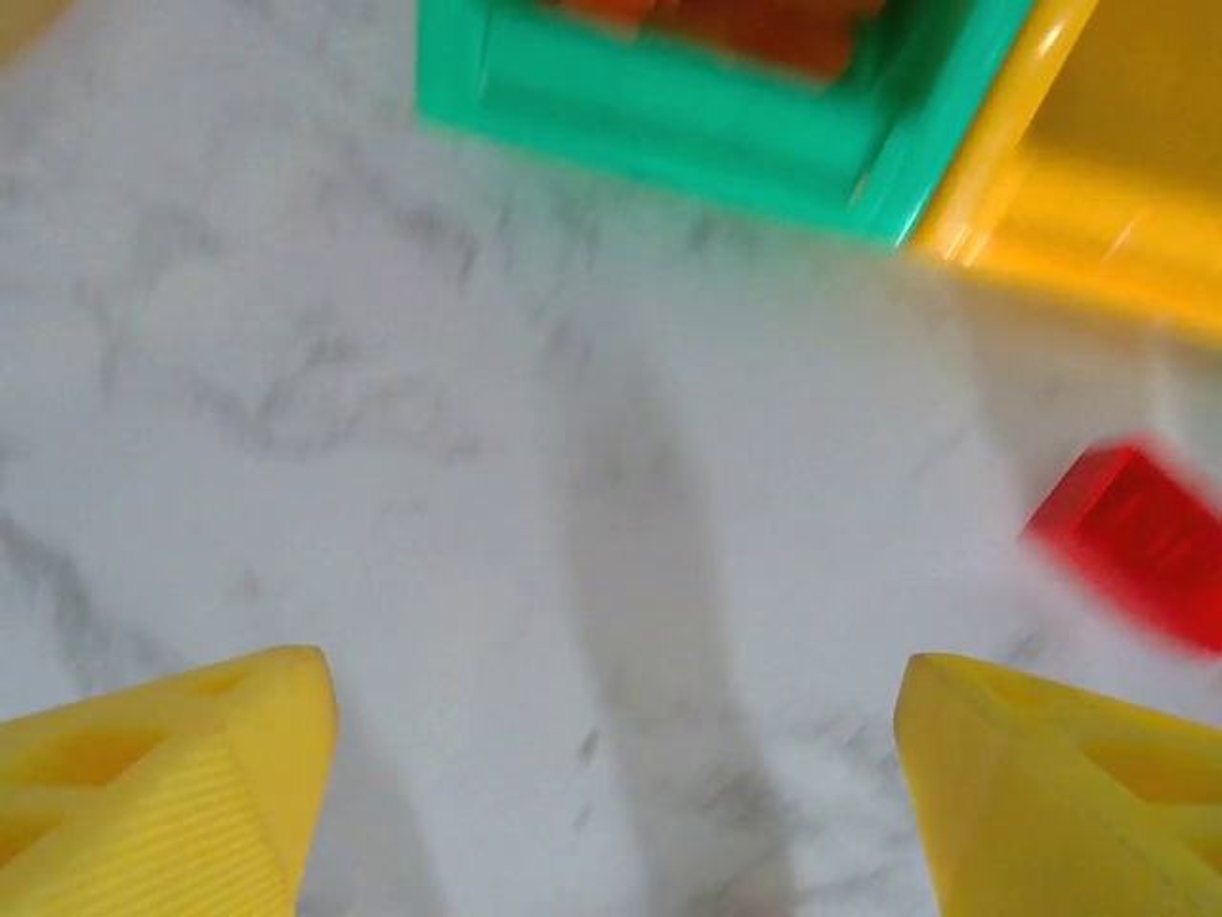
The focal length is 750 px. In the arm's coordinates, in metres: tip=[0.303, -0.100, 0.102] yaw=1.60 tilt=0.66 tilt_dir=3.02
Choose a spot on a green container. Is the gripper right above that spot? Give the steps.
Green container: pixel (669, 115)
Where the gripper would land: (574, 623)
Error right in the image ≈ 0.017 m
Error up in the image ≈ 0.117 m
Image right, in the arm's axes = (cos(yaw), sin(yaw)) = (cos(1.60), sin(1.60)) = (-0.029, 1.000)
Image up, in the arm's axes = (-sin(yaw), cos(yaw)) = (-1.000, -0.029)
Move = error right · image right + error up · image up = 0.017 · (-0.029, 1.000) + 0.117 · (-1.000, -0.029) = (-0.117, 0.014) m
Target = tip + move = (0.303, -0.100) + (-0.117, 0.014) = (0.186, -0.086) m
Distance to move = √((-0.117)² + 0.014²) = 0.118 m
Lined up (within 0.02 m)? 0.118 ≥ 0.02, so no
